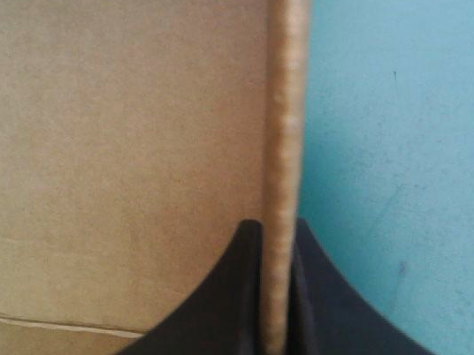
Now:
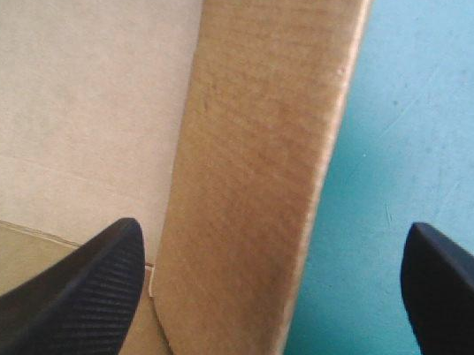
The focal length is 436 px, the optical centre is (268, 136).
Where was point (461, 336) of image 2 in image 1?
on the gripper
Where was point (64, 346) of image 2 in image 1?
on the gripper
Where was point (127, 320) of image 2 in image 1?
on the gripper
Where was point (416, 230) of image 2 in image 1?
on the gripper
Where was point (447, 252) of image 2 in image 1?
on the gripper
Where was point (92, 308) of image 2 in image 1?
on the gripper
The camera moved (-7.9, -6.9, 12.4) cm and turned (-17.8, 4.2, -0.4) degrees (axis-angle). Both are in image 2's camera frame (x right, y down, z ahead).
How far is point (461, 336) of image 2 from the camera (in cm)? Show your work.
In image 1: it moves with the camera, so can't triangulate
Depth by eye ≈ 8.9 cm
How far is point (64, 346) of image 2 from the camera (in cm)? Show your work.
In image 1: it moves with the camera, so can't triangulate
Depth by eye ≈ 7.9 cm
